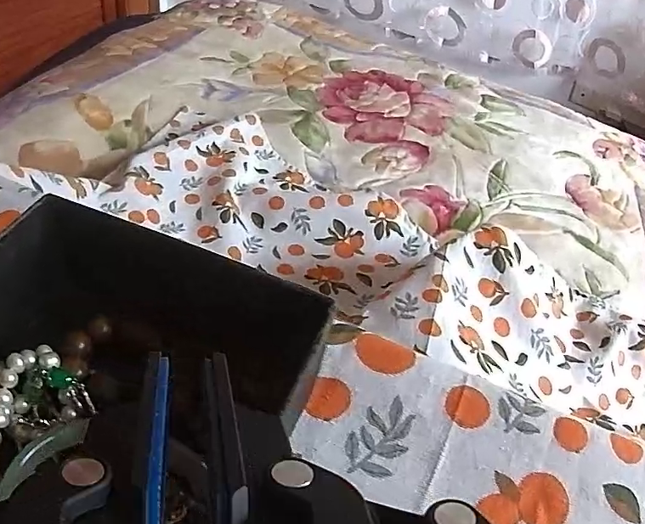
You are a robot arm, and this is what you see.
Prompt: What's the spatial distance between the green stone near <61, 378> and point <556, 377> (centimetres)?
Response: approx. 47.5 cm

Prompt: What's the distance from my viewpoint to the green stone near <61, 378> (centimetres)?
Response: approx. 17.0 cm

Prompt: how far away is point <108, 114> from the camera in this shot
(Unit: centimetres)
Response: approx. 77.1 cm

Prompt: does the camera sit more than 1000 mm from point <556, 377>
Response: no

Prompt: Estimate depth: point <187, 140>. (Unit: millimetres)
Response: approx. 731 mm

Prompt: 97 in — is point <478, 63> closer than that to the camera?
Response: yes

